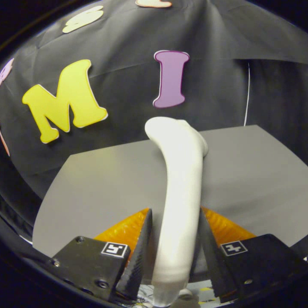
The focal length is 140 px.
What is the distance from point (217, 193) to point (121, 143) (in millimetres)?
548

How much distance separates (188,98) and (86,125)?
1.545 feet

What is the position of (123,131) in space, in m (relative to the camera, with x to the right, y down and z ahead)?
(-0.138, -0.117, 0.607)

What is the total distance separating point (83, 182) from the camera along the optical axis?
0.780ft

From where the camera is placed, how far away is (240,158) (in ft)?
0.678

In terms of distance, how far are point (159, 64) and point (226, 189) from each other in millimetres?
566

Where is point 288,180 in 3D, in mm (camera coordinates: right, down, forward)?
(208, 49, 133)

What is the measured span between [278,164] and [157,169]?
0.722 ft

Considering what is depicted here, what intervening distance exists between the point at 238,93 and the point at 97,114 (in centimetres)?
64.3

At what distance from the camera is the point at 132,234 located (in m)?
0.089

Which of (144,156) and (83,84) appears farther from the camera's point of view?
(83,84)

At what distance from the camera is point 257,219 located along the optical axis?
0.108 meters

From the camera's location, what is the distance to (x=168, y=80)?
1.646 feet

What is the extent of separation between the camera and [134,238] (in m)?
0.084

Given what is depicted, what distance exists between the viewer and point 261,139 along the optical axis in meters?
0.240

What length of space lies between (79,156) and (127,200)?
240 mm

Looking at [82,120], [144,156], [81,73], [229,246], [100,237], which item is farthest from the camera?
[82,120]

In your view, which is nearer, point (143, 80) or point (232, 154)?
point (232, 154)

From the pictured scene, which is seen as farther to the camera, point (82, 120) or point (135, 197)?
point (82, 120)

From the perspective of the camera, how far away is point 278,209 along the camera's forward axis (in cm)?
10.6

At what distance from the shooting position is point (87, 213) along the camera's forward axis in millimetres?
172

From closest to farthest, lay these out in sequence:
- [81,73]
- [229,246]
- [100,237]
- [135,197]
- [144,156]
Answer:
[229,246] < [100,237] < [135,197] < [144,156] < [81,73]

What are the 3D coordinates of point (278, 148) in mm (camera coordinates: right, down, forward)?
(262, -17, 204)
